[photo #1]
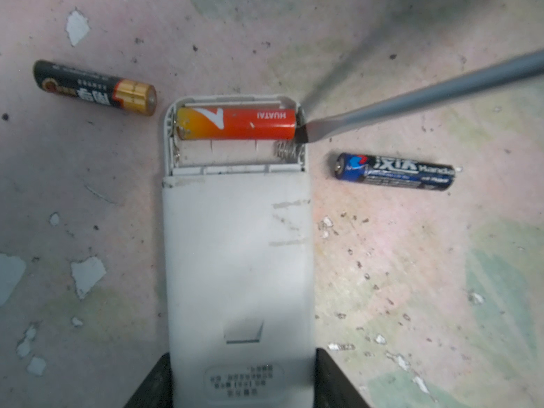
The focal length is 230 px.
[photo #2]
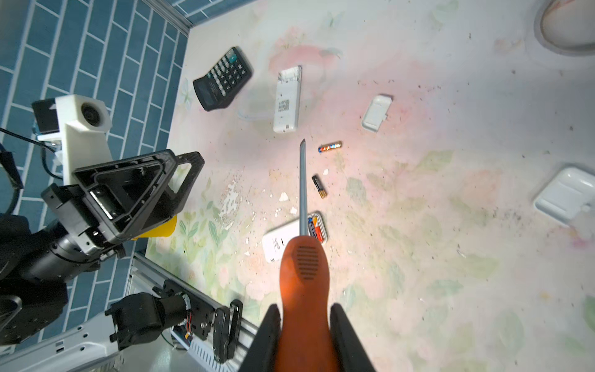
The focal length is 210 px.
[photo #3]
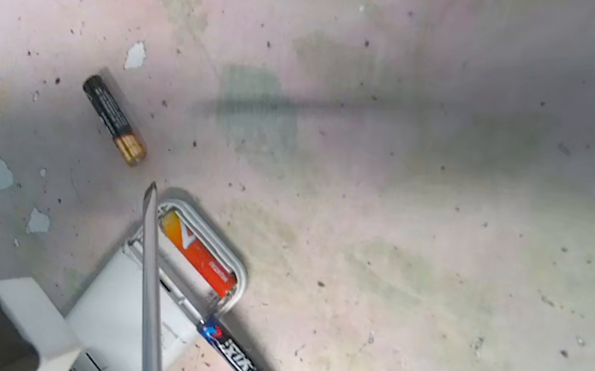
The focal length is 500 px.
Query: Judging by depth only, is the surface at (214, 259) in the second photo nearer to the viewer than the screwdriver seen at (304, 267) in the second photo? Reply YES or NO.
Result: NO.
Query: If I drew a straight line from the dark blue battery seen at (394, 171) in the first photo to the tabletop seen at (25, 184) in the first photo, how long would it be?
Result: Around 145 millimeters.
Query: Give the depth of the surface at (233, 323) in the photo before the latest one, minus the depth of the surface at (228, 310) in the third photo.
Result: 202 millimeters.
